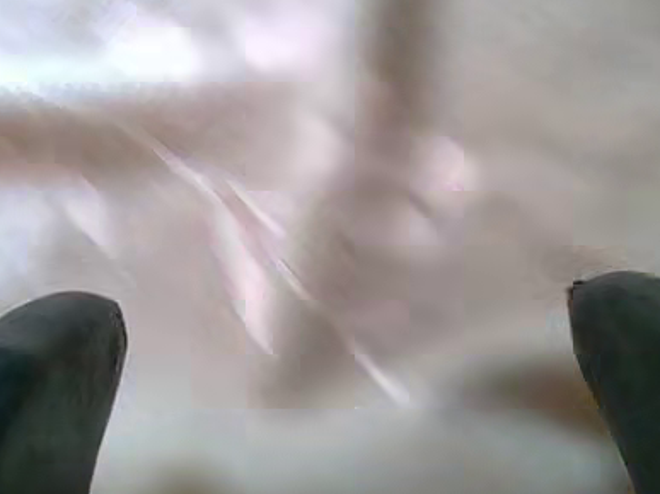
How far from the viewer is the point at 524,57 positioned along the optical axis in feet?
0.469

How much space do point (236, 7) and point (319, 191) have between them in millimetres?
46

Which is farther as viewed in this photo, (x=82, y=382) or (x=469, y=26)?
(x=469, y=26)

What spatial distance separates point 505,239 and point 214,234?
0.196 ft

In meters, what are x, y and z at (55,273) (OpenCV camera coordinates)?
(-0.059, 0.006, 0.148)

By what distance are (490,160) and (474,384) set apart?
4.5cm

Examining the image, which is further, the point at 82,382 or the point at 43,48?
the point at 43,48

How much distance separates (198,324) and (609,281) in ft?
0.262

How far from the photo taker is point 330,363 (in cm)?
13.8

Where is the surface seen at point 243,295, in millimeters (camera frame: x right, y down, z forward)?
(-18, 10, 137)

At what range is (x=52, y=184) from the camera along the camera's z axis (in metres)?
0.151

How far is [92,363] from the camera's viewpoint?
90 mm

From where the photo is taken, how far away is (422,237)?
0.137 meters

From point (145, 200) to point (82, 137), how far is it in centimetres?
2.1

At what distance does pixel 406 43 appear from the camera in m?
0.145

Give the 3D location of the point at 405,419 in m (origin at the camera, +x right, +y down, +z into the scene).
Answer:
(0.015, 0.035, 0.137)

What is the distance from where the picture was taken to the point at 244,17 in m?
0.150

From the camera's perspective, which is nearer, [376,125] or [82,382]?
[82,382]

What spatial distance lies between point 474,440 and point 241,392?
0.048 m

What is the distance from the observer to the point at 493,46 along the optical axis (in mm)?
144

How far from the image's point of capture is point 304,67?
0.480ft
